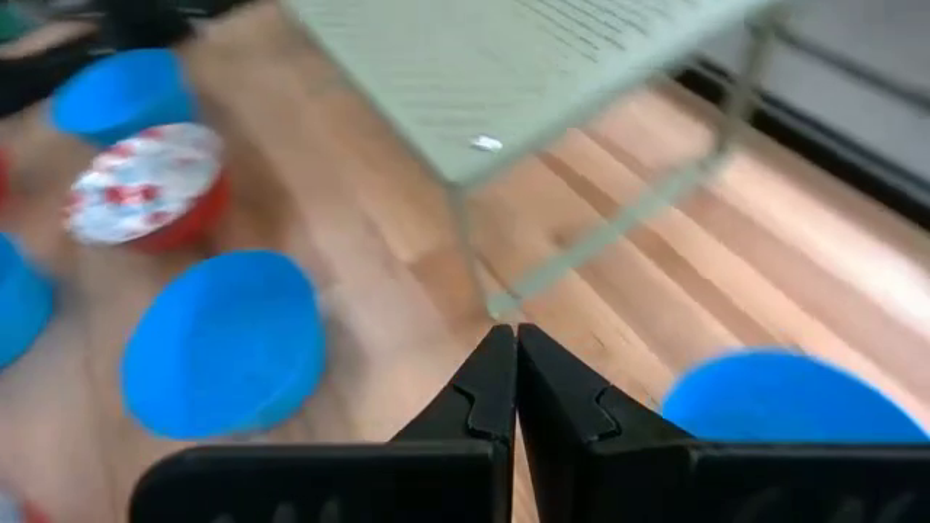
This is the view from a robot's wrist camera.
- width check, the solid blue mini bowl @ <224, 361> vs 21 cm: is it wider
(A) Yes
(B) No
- (B)
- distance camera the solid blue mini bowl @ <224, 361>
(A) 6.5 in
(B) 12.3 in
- (B)
